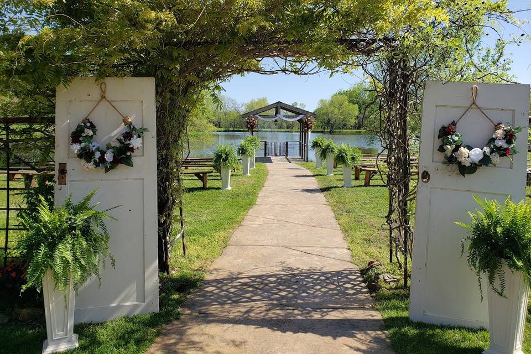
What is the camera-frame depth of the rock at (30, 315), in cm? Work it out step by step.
Edge pixels: (18, 316), (43, 314)
True size across the line of sight: about 22.5 cm
Size in pixels = sqrt((43 - 18)^2 + (316 - 314)^2) = 25 px
Focal length: about 380 px
Depth = focal length * true size / size in pixels = 380 * 22.5 / 25 = 342.0 cm
